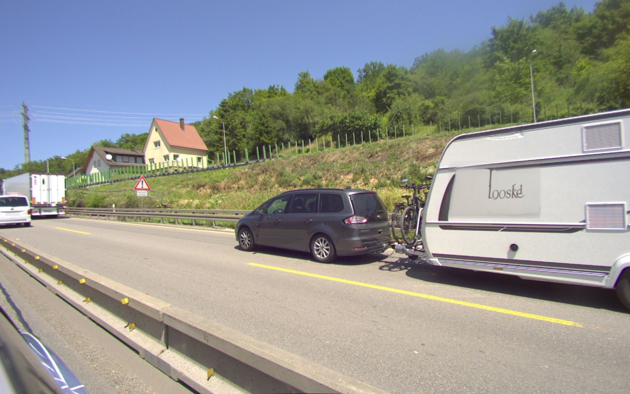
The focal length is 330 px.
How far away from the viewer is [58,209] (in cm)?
2848

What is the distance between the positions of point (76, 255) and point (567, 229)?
11.3 metres

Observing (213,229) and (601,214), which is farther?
(213,229)

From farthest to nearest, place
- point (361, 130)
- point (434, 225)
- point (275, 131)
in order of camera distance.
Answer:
point (275, 131)
point (361, 130)
point (434, 225)

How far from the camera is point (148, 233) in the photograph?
15312 millimetres

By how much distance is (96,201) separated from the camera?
1275 inches

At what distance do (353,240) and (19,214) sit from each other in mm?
20873

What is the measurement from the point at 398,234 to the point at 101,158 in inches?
2878

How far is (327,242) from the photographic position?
7.34 m

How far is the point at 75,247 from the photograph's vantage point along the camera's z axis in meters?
11.0

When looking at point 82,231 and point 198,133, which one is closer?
point 82,231

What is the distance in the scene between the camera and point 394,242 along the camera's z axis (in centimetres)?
631

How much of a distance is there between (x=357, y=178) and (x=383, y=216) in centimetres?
1438

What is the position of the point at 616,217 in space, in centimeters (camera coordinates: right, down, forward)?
(382, 26, 407)

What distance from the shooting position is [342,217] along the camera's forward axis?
7.01 metres

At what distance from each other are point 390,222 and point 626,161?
11.2 feet

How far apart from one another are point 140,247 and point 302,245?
624 cm

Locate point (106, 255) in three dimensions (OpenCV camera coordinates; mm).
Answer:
(-5746, 1648, 9249)

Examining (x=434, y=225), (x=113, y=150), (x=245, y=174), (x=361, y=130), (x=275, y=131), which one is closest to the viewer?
(x=434, y=225)

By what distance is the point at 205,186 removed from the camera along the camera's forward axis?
30336mm

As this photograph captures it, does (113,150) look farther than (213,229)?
Yes

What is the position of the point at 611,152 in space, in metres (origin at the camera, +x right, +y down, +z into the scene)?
(3.74, -0.52, 4.07)

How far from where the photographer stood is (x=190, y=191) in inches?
1226
